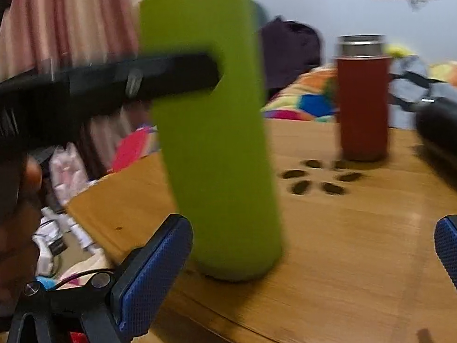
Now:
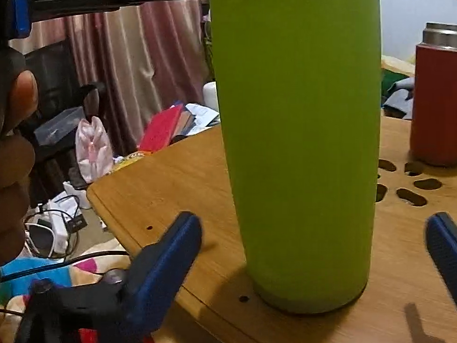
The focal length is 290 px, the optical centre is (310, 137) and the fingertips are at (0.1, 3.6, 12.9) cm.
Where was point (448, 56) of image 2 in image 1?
[364, 64]
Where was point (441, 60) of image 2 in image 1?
[358, 68]
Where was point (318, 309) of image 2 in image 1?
[245, 275]
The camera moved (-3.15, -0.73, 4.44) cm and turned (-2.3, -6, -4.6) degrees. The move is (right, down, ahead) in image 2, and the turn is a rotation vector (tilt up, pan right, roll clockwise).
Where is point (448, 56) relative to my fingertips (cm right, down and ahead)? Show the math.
Match in image 1: (364, 64)
Lens distortion: too large to triangulate
Depth ≈ 20.9 cm
Right of the camera ≈ 11.2 cm
Down from the camera ≈ -6.5 cm
From the fingertips = (right, down, depth) - fingertips = (11.2, -6.5, 20.9) - (0.1, 3.6, 12.9) = (11.1, -10.1, 8.0) cm
Would closing now pinch that exact spot? no
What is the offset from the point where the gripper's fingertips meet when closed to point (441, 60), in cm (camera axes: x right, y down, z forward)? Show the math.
Match in image 1: (358, 68)
Lens distortion: too large to triangulate
Depth ≈ 21.4 cm
Right of the camera ≈ 10.7 cm
Down from the camera ≈ -6.3 cm
From the fingertips = (right, down, depth) - fingertips = (10.7, -6.3, 21.4) - (0.1, 3.6, 12.9) = (10.6, -9.9, 8.5) cm
Would closing now pinch that exact spot? no
